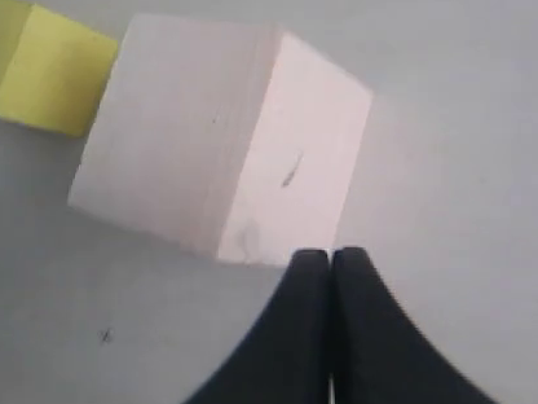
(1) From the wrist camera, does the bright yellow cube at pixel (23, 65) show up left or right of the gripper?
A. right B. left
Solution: B
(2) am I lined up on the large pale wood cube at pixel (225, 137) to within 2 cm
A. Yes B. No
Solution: B
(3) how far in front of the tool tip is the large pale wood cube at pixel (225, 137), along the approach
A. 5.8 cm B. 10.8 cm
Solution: B
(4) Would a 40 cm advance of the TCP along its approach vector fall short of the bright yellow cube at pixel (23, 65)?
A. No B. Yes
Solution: A
